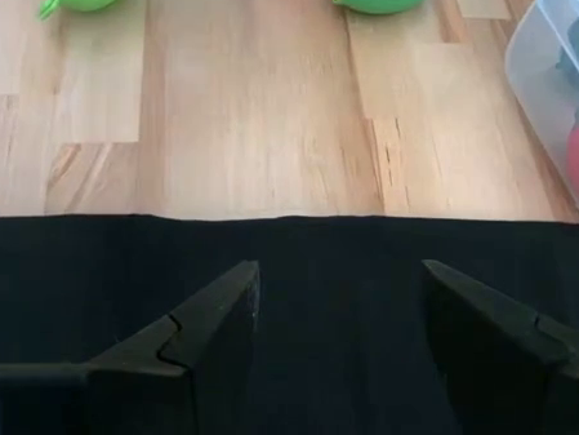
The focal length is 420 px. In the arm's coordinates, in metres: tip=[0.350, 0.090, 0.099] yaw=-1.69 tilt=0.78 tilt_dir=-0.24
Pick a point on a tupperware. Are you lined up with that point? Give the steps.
Tupperware: at (540, 100)
Where the gripper would land, going straight down: (302, 329)
Offset right in the image ~ 0.152 m
Offset up in the image ~ 0.144 m
Image right, in the arm's axes = (cos(yaw), sin(yaw)) = (cos(-1.69), sin(-1.69)) = (-0.119, -0.993)
Image up, in the arm's axes = (-sin(yaw), cos(yaw)) = (0.993, -0.119)
Move = offset right * image right + offset up * image up = 0.152 * (-0.119, -0.993) + 0.144 * (0.993, -0.119) = (0.125, -0.168) m
Goal = tip + move = (0.350, 0.090) + (0.125, -0.168) = (0.475, -0.078) m
Distance to move = sqrt(0.125**2 + (-0.168)**2) = 0.209 m
Lined up (within 0.02 m)? 0.209 >= 0.02, so no
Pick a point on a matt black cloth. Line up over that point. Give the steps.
Matt black cloth: at (323, 293)
Where the gripper would land, going straight down: (302, 329)
Offset right in the image ~ 0.010 m
Offset up in the image ~ 0.018 m
Image right, in the arm's axes = (cos(yaw), sin(yaw)) = (cos(-1.69), sin(-1.69)) = (-0.119, -0.993)
Image up, in the arm's axes = (-sin(yaw), cos(yaw)) = (0.993, -0.119)
Move = offset right * image right + offset up * image up = 0.010 * (-0.119, -0.993) + 0.018 * (0.993, -0.119) = (0.017, -0.012) m
Goal = tip + move = (0.350, 0.090) + (0.017, -0.012) = (0.367, 0.078) m
Distance to move = sqrt(0.017**2 + (-0.012)**2) = 0.021 m
Lined up to begin with (within 0.02 m)? 0.021 >= 0.02, so no
